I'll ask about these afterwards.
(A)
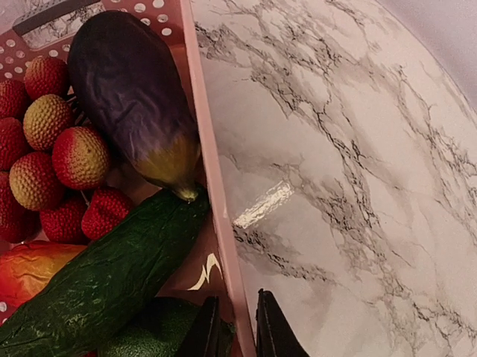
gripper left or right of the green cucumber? right
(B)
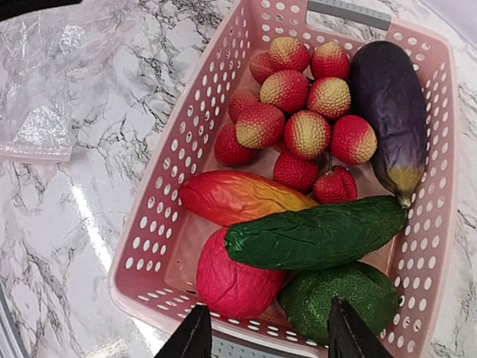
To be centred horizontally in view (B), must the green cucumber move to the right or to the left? left
